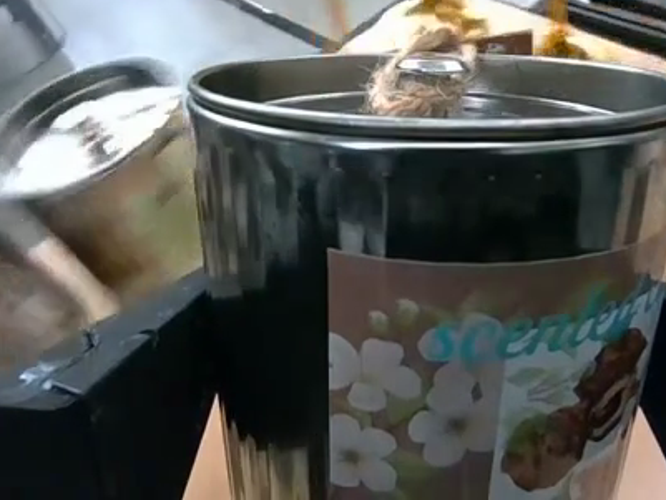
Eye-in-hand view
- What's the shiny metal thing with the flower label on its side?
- It's a scented candle tin with a lid.
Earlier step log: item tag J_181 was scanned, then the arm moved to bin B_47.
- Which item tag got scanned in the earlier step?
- The scanned item tag was J_181.
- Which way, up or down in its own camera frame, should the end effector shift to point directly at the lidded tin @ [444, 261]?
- Up.
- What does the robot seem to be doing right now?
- Probably reaching for or handling a tin.
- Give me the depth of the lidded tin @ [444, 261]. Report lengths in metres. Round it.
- 0.06 m.
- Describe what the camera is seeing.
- A close-up of a shiny metal tin with a floral label and twine on its lid, with a second, blurry tin to the left and black gripper-like parts nearby.
